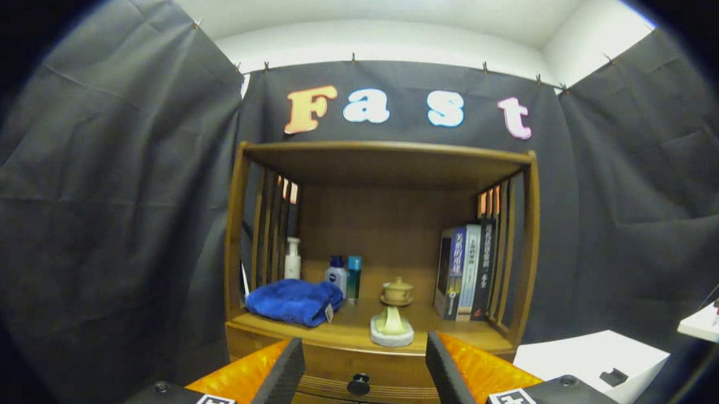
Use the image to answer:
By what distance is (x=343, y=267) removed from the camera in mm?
752

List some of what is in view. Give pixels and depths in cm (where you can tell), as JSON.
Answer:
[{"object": "drawer", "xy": [360, 375], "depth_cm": 38.2}, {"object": "white pump bottle", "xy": [293, 258], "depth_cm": 72.8}, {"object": "folded blue towel", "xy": [295, 300], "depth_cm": 50.7}, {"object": "wooden cabinet", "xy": [379, 320]}, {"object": "countertop", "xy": [344, 327], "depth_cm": 50.1}]

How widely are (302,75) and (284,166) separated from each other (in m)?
1.296

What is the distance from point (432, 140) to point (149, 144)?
1321mm

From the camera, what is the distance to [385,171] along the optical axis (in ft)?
2.135

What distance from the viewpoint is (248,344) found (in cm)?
42.5

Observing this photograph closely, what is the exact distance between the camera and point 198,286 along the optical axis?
1.023 meters

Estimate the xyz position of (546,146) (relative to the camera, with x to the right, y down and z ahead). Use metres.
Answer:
(1.028, -0.395, 1.182)

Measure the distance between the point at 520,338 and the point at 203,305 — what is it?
1277 mm

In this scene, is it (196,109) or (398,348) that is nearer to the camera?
(398,348)

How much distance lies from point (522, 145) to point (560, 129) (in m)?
0.362

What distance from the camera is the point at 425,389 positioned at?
0.365 m

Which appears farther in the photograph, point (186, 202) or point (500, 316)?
point (186, 202)

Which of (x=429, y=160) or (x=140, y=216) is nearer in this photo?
(x=429, y=160)

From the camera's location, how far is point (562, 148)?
1.162 metres

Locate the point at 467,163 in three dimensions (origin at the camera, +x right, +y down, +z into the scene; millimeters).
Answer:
(225, -97, 519)

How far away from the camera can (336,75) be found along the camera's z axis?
4.995ft

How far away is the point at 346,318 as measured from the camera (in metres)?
0.559
